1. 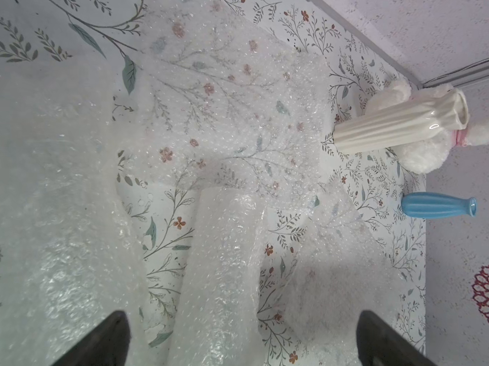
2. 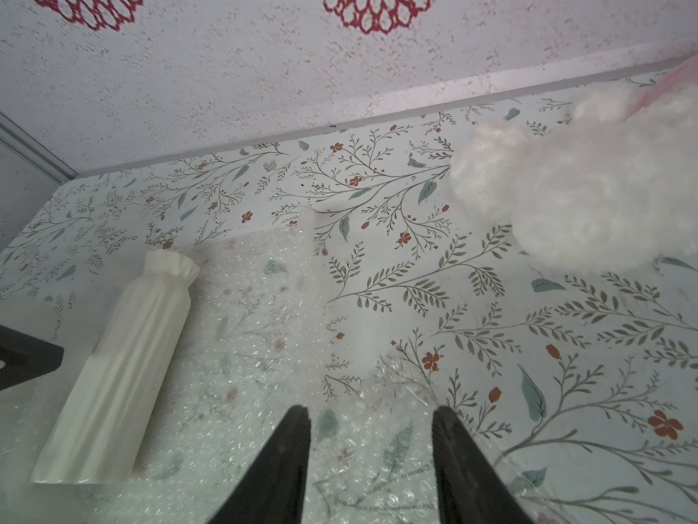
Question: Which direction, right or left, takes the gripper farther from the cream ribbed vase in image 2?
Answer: right

